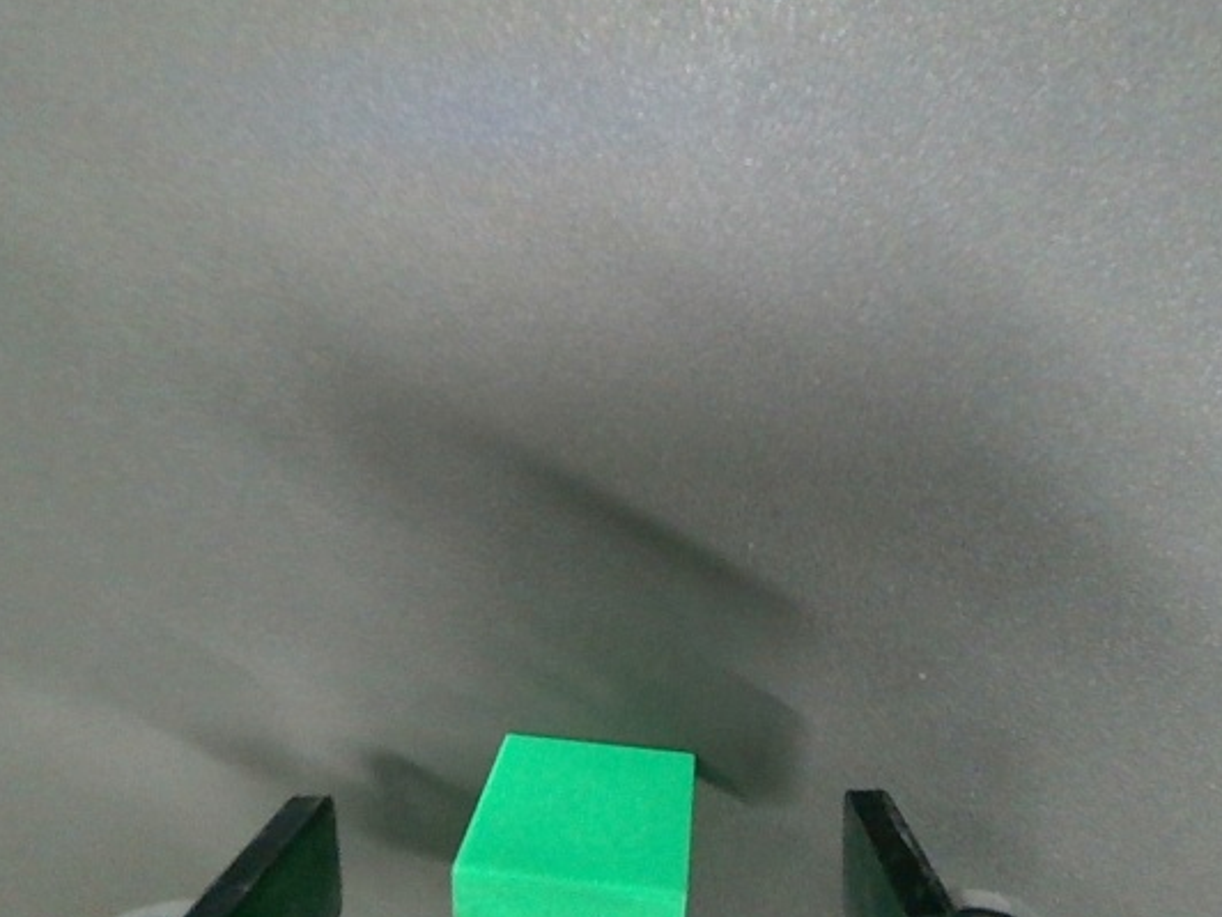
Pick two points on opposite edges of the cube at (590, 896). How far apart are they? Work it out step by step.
Real size ≈ 3.5 cm
Endpoints: (450, 882), (685, 907)
Apparent size = sqrt((685 - 450)^2 + (907 - 882)^2) = 236 px
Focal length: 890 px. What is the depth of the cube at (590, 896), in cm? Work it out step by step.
Distance from the camera = focal length * real size / apparent size = 890 * 3.5 / 236 = 13.2 cm
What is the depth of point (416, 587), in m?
0.150
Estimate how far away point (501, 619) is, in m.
0.151
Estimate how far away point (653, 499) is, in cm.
14.1
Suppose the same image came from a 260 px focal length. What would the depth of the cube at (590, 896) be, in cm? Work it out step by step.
Distance from the camera = focal length * real size / apparent size = 260 * 3.5 / 236 = 3.9 cm
